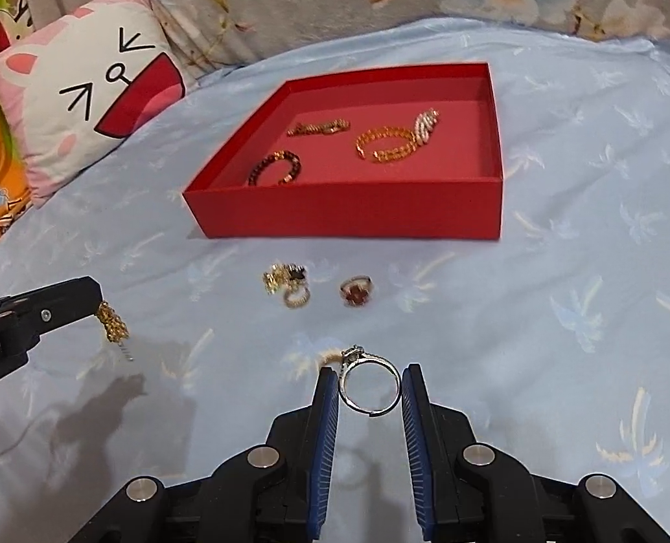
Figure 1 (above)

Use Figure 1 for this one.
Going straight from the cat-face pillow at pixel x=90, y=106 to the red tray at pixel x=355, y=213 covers 56.8 centimetres.
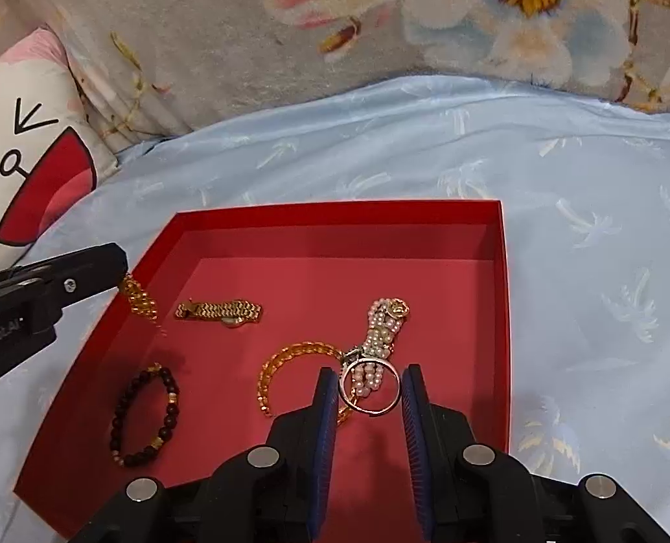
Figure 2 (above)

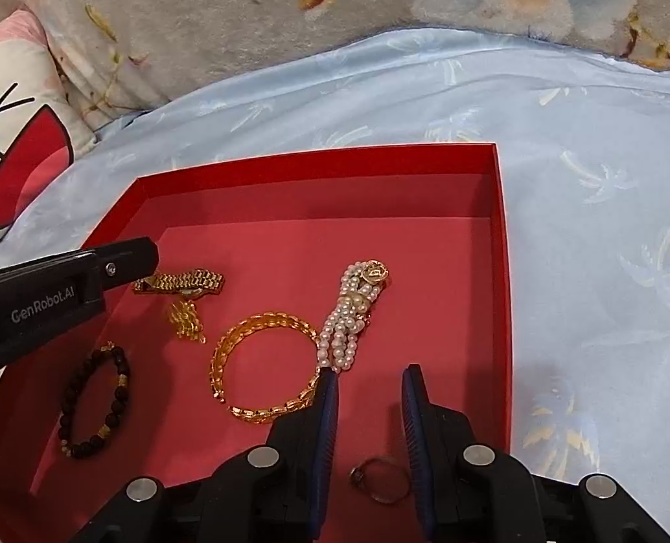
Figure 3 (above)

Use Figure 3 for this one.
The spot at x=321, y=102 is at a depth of 30.8 centimetres.
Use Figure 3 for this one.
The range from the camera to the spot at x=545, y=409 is 13.6 centimetres.
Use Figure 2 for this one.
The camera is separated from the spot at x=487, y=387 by 19.2 centimetres.
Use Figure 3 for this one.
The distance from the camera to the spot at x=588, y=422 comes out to 12.6 centimetres.
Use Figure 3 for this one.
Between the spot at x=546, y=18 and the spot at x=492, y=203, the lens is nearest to the spot at x=492, y=203.
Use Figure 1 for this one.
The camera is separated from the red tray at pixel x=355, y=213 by 27.4 centimetres.
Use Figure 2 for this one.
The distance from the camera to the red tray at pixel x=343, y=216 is 26.4 centimetres.
